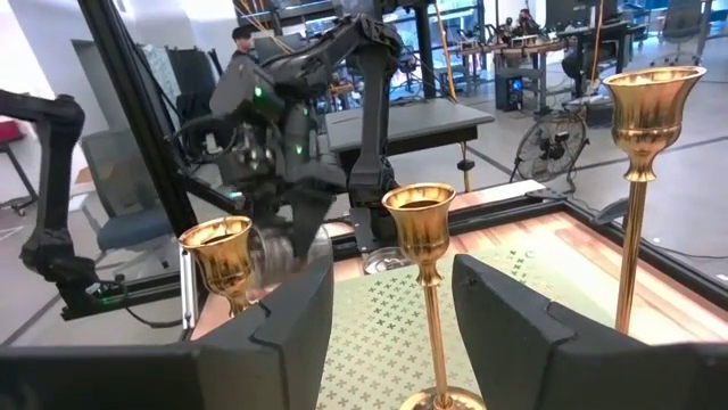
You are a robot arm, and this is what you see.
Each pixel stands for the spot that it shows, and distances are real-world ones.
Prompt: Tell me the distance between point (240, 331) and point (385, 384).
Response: 9.4in

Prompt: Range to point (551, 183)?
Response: 112.0in

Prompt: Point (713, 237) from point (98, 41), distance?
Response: 105.2in

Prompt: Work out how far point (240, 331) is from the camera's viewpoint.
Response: 2.4in

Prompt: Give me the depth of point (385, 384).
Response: 10.6in

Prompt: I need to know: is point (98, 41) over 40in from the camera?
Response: No

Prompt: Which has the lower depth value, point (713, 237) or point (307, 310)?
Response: Point (307, 310)

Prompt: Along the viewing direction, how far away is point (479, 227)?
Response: 29.8in

